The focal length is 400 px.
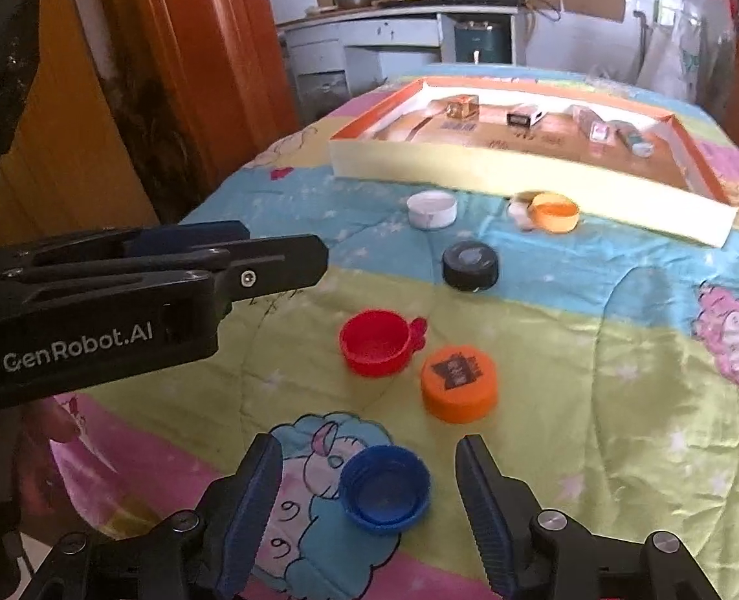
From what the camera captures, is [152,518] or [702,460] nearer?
[702,460]

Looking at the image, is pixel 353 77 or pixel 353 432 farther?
pixel 353 77

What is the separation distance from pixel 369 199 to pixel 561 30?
2.058 meters

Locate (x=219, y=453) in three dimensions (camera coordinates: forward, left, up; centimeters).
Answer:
(14.9, 6.3, -6.3)

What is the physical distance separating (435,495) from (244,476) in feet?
0.225

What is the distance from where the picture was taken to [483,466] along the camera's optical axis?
9.3 cm

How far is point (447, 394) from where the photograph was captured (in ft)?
0.459

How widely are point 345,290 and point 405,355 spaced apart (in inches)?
2.36

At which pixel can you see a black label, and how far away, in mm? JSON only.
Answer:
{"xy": [457, 382], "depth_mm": 143}

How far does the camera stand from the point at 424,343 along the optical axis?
176 millimetres

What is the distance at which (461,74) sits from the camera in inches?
22.84

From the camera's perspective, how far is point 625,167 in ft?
0.889

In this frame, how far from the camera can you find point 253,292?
0.119 meters

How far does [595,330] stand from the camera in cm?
16.4

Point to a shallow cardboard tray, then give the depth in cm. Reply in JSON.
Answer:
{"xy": [508, 174], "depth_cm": 24.5}

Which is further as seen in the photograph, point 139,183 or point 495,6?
point 495,6

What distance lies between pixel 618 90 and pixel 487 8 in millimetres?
1173

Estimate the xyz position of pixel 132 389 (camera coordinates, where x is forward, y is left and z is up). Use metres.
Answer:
(0.179, 0.124, -0.044)

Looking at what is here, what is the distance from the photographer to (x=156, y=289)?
7.2 cm
